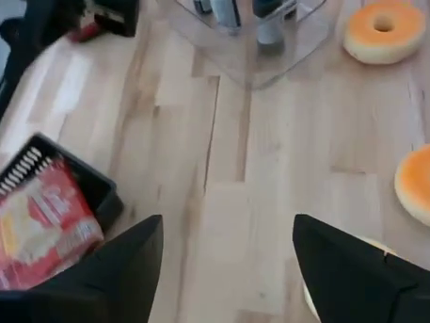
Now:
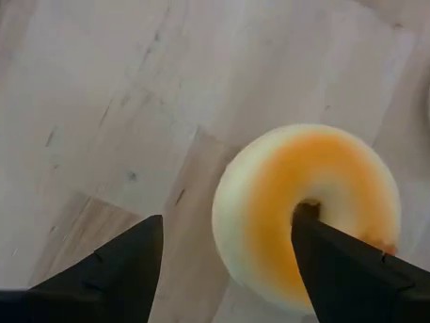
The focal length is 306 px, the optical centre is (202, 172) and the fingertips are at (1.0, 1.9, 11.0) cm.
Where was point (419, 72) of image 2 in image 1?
[387, 188]
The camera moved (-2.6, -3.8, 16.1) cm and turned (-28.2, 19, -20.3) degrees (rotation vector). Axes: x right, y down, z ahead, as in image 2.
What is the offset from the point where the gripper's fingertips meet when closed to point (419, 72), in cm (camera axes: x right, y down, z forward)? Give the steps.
In image 1: (387, 188)
Lens distortion: small
Without the rotation = (387, 188) rotated by (28.2, -19, 20.3) degrees = (284, 83)
Shift in x = 284 - 419 = -135 px
Pixels from centre = 284 - 202 = 82 px
Depth = (focal length * move right - pixels from centre * move ahead) / shift = (306 * (-2.6) - 82 * 16.1) / (-135) = (-795.6 - 1320.2) / (-135) = -2115.8 / (-135) = 15.7 cm
Right of the camera: about 11.3 cm
Down from the camera: about -5.2 cm
Offset = (right, down, depth) - fingertips = (11.3, -5.2, 15.7) - (1.0, 1.9, 11.0) = (10.3, -7.1, 4.7) cm
Would closing now pinch that exact spot? no
